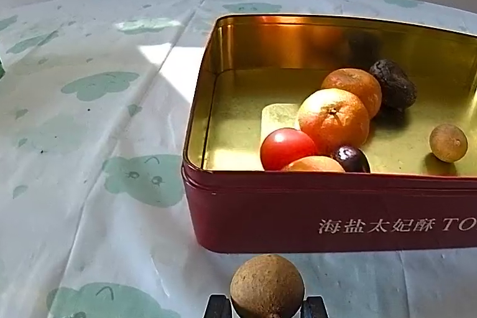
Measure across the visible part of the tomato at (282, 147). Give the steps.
Physical size ≈ 2.9 cm
Opposite edges: (260, 158), (308, 136)
Size in pixels = √((308 − 260)² + (158 − 136)²) = 53 px
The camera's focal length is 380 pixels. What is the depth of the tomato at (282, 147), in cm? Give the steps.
Depth = focal length × physical size ÷ size in pixels = 380 × 2.9 ÷ 53 = 20.8 cm
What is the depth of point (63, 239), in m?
0.186
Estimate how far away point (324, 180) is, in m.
0.150
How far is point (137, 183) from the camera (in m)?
0.212
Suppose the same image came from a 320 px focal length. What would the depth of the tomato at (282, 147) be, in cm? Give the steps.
Depth = focal length × physical size ÷ size in pixels = 320 × 2.9 ÷ 53 = 17.5 cm
